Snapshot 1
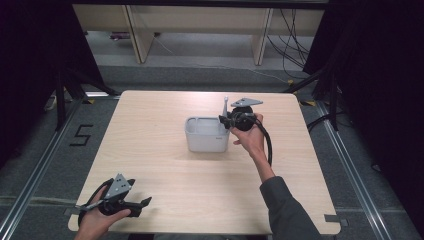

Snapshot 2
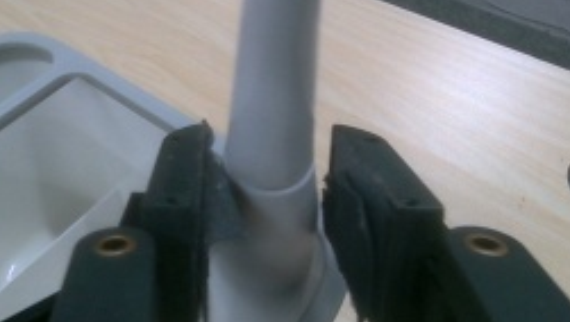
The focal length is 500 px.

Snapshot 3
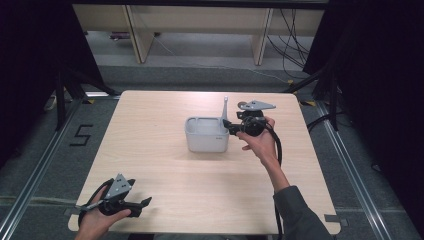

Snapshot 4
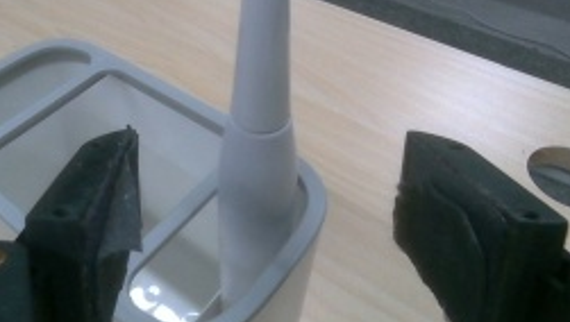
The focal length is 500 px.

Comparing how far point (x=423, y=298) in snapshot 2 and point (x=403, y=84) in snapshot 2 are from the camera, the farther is point (x=403, y=84) in snapshot 2.
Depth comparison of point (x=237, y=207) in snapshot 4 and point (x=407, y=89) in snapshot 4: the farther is point (x=407, y=89) in snapshot 4.
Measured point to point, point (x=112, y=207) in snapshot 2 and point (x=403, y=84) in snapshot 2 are 7.8 inches apart.
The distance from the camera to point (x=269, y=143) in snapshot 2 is 3.2 inches.
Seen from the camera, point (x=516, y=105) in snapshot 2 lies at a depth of 12.5 inches.
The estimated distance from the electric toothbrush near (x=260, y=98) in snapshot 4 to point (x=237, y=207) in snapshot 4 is 1.6 inches.
